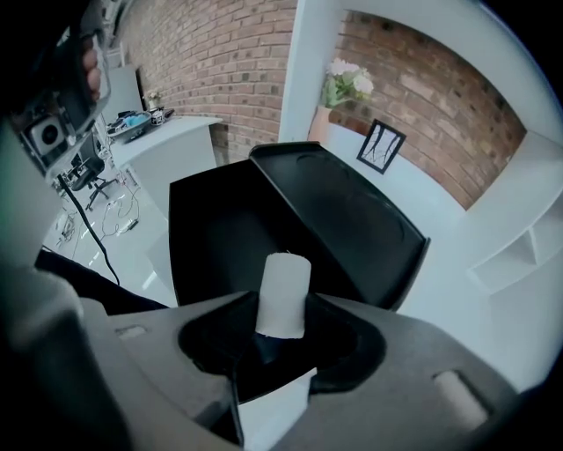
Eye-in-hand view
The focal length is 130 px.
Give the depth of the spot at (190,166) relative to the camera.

roughly 641 millimeters

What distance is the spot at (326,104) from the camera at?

roughly 319 millimeters

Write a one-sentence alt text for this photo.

A gripper holds a small white object in front of an open black box, with white furniture and a brick wall behind.

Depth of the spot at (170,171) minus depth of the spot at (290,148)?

roughly 346 millimeters

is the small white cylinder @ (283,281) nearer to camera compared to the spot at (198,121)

yes

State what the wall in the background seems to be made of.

The wall seems to be made of brick.

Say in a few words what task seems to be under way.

Moving a small object at a box

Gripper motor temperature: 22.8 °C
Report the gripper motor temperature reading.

The gripper motor temperature is 22.8 °C.

